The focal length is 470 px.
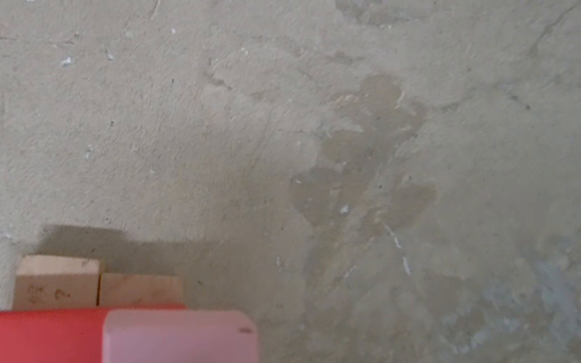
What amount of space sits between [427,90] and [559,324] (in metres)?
0.082

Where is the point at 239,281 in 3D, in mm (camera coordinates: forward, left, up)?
(154, 18, -31)

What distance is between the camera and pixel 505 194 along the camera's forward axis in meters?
0.184

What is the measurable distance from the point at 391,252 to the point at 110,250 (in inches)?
3.64

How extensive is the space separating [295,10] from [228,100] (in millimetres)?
42

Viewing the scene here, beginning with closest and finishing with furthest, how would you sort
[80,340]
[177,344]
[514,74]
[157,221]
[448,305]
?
[177,344] < [80,340] < [157,221] < [448,305] < [514,74]

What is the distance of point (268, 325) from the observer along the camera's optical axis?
0.505 feet

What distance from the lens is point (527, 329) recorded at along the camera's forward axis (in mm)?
177

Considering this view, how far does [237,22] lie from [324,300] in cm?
9.5

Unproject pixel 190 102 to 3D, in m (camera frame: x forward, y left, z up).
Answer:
(0.160, 0.036, 0.026)

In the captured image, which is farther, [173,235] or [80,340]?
[173,235]

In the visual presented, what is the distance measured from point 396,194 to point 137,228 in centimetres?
8.8

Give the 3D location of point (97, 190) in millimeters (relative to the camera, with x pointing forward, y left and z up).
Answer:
(146, 65, -3)

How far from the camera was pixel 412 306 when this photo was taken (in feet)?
0.551

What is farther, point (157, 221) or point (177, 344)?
point (157, 221)

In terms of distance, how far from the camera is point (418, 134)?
0.592ft

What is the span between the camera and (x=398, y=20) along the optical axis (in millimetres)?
187

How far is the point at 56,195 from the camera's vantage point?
5.60 inches

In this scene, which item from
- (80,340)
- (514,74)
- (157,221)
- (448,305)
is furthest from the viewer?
(514,74)

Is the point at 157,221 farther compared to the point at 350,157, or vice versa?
the point at 350,157

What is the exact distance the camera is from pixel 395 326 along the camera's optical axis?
0.542ft

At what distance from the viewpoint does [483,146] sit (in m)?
0.186
